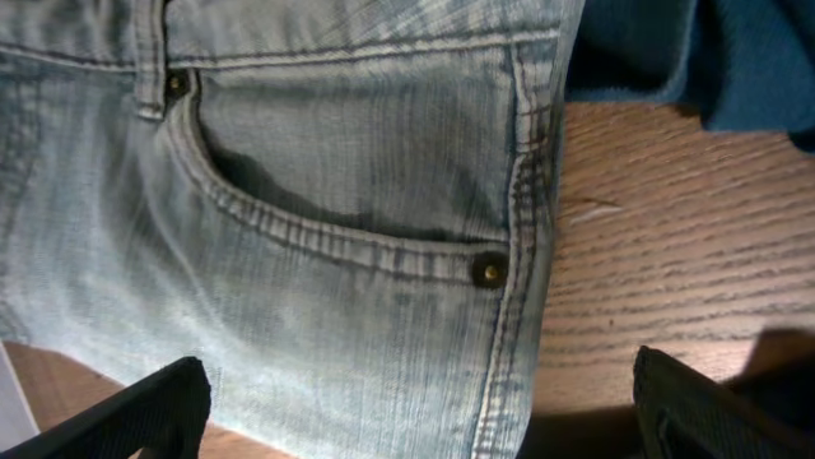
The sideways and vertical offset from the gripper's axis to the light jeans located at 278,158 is 4 cm to the left and 3 cm up.
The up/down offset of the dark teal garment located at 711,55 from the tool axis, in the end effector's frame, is 7 cm up.
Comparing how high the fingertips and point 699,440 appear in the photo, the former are higher.
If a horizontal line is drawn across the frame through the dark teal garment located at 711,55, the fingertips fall below it.
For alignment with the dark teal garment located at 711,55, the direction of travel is right.
